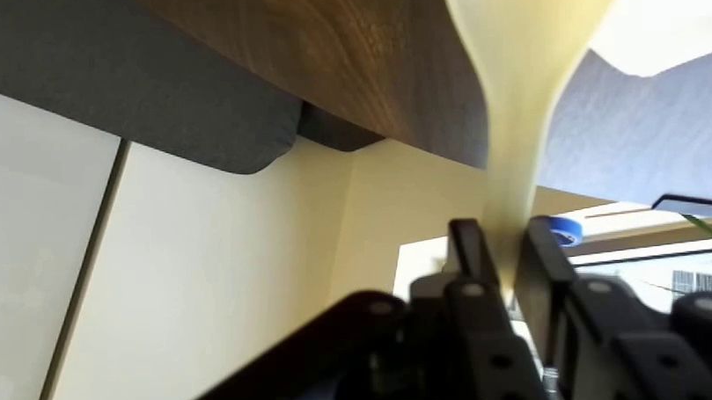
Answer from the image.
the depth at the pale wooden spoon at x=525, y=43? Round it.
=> I'd estimate 0.13 m.
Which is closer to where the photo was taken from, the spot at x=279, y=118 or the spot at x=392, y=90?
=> The spot at x=392, y=90 is closer to the camera.
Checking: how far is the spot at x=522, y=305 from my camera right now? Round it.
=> Estimated at 0.16 m.
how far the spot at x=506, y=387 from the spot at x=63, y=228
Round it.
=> About 1.52 m.
